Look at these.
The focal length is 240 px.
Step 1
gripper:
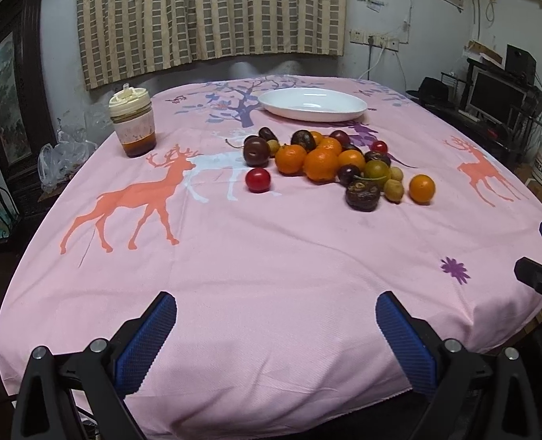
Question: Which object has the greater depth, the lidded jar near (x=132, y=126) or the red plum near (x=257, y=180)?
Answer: lidded jar

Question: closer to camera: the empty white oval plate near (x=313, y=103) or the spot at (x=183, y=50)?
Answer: empty white oval plate near (x=313, y=103)

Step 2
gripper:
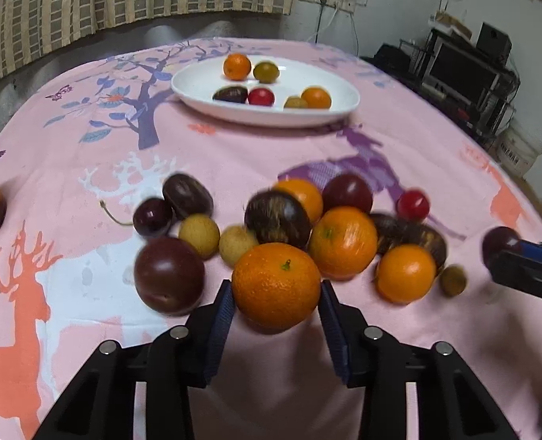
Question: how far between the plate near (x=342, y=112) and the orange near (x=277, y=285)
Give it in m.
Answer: 0.214

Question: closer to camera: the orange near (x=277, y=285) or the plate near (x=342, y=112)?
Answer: orange

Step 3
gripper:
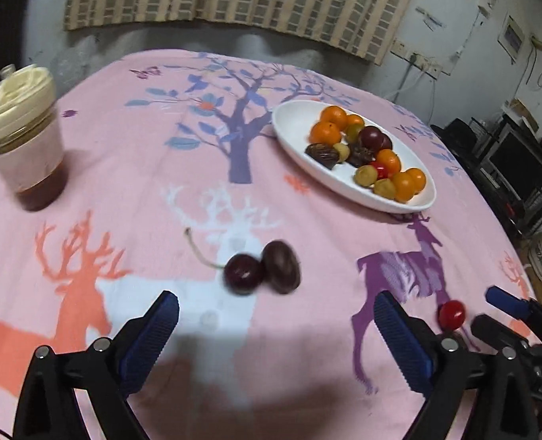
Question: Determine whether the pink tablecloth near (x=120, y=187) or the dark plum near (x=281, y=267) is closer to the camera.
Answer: dark plum

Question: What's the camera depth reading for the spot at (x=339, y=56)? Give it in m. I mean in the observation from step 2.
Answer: 0.572

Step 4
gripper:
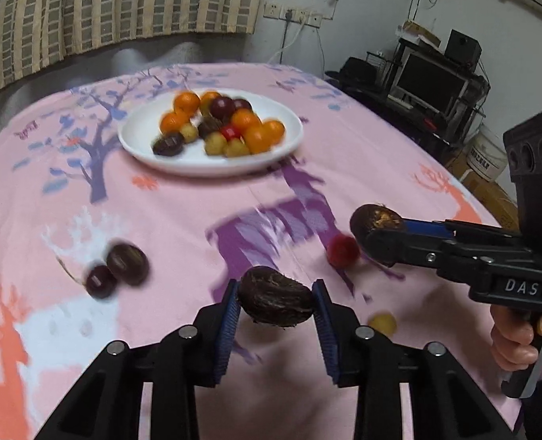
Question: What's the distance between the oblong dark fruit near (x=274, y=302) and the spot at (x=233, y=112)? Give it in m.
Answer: 0.296

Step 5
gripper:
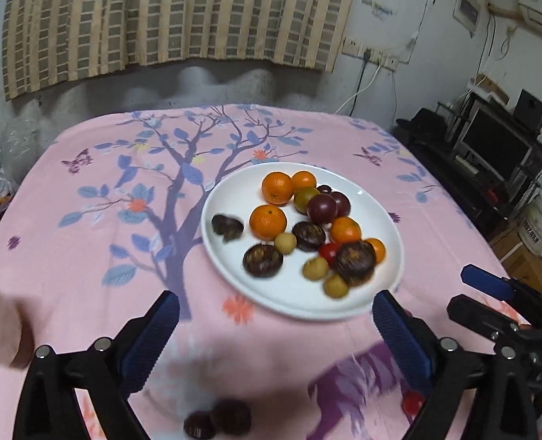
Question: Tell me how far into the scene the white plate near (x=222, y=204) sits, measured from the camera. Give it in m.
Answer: 0.308

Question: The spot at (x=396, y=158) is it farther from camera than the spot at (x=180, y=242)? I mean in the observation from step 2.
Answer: yep

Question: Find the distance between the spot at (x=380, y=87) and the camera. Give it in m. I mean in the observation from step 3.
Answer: 1.007

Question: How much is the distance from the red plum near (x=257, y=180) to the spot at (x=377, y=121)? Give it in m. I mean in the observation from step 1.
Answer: 0.382

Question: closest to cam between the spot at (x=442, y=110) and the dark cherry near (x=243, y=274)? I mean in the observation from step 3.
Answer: dark cherry near (x=243, y=274)

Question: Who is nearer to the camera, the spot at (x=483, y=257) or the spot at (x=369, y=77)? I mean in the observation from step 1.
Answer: spot at (x=483, y=257)

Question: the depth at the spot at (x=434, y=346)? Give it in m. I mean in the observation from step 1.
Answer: 0.061

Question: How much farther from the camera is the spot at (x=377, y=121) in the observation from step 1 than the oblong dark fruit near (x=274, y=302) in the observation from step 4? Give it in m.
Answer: 0.398

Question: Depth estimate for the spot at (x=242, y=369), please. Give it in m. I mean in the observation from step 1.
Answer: 0.136

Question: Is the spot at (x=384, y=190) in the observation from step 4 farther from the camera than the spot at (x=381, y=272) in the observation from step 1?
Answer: yep

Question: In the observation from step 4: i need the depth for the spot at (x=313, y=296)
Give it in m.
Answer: 0.109

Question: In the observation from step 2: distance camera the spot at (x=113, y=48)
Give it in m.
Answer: 0.663

